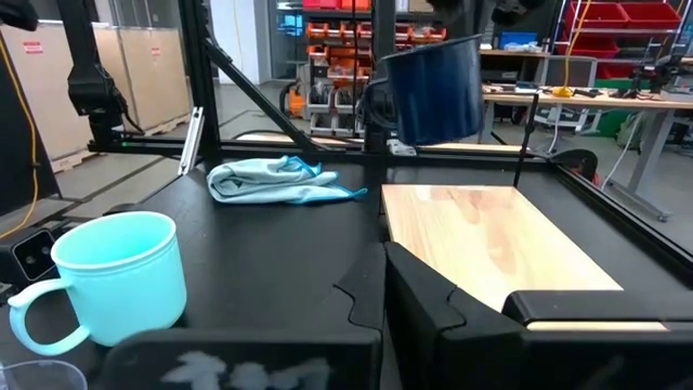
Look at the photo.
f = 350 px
**Question:** How far left/right must the TCP travel to sit in line with the mug at (435, 89)? Give it in centimeters.
**Answer:** Right 6.6 centimetres.

**Question:** how far forward must the claw go to be level with the mug at (435, 89)
Give it in centimeters.
**Answer:** 22.8 centimetres.

**Question:** Relative to the claw's center line in the wrist camera, how far up or down is the mug at (435, 89)? Give it in centimeters.
**Answer:** Up 3.6 centimetres.

